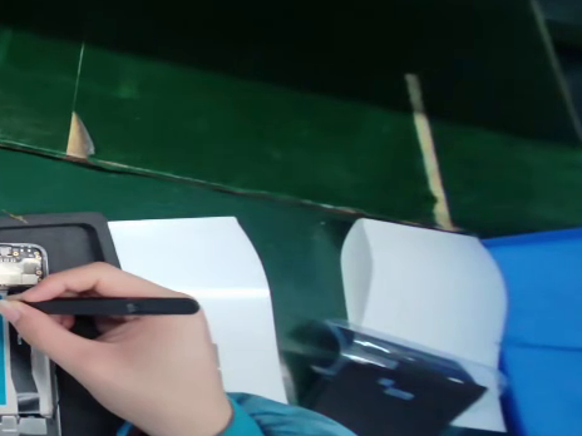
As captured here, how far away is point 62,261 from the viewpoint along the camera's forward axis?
27.0 cm

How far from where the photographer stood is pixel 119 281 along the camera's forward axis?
8.69 inches

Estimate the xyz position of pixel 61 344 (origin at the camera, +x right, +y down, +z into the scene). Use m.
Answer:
(-0.078, 0.085, 0.200)

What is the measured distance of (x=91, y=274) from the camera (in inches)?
8.68

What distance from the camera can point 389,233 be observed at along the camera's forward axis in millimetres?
460

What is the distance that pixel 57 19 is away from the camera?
13.66 inches

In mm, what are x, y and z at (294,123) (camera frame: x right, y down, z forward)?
(15, -105, 464)

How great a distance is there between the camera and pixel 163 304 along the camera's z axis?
0.704 ft

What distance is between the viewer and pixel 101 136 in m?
0.334

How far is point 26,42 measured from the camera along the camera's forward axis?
1.053 feet

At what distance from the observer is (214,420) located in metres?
0.226
